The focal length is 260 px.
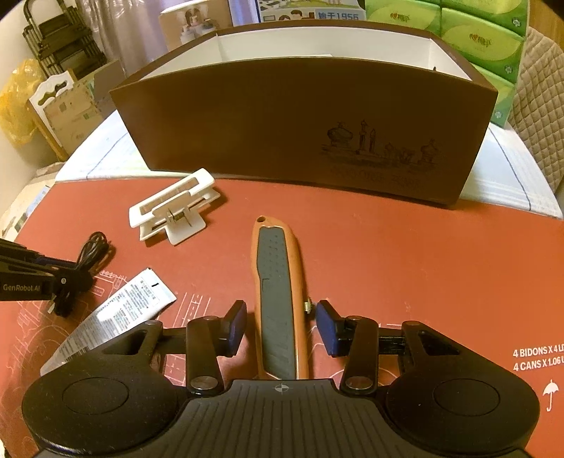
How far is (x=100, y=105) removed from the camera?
32.24 inches

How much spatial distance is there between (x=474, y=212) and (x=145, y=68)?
0.39 meters

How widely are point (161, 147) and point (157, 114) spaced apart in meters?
0.04

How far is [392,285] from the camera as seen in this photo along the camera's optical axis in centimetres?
17.6

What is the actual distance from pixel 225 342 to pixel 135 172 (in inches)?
11.71

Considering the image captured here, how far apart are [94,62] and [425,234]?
84.02 inches

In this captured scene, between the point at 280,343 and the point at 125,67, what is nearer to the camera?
the point at 280,343

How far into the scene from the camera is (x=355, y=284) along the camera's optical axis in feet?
0.59

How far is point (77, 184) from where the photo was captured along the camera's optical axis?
32.2 centimetres

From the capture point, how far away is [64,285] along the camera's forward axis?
0.548 ft

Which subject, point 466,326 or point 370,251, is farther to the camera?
point 370,251

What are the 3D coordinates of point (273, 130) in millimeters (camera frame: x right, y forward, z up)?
(-6, 200, 92)

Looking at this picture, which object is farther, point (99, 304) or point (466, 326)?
point (99, 304)

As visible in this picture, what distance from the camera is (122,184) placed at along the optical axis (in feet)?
0.96

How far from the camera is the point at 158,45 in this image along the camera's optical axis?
1146 millimetres

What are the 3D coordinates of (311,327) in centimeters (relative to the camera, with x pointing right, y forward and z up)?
(1.8, 14.8, -4.9)

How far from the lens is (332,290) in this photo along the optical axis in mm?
180
